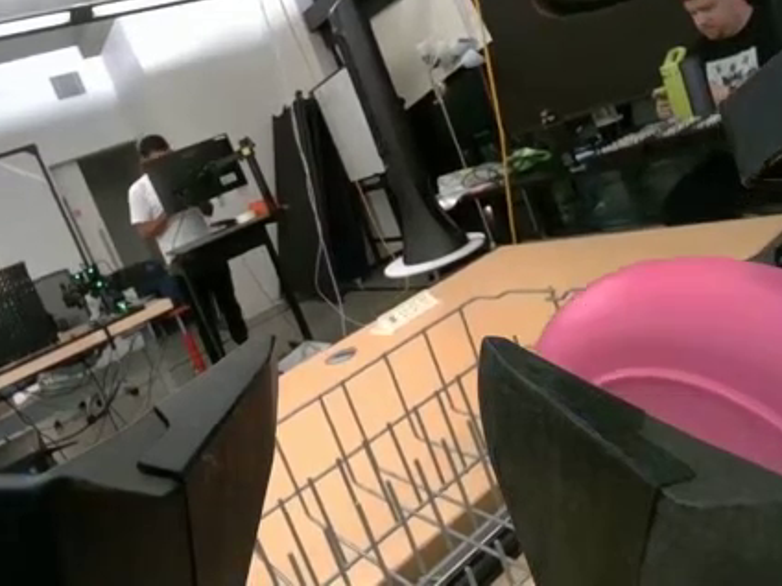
> Measured only along the gripper's pointing direction, how far away from the fingertips is the pink plate at (727, 365)? Tell me briefly.
0.079m or so.
> Compute the x-y correction (end-effector frame, no approach) needed to point the gripper at the pink plate at (727, 365). Tell me briefly.
0.125m to the right and 0.046m down, then it's aligned.
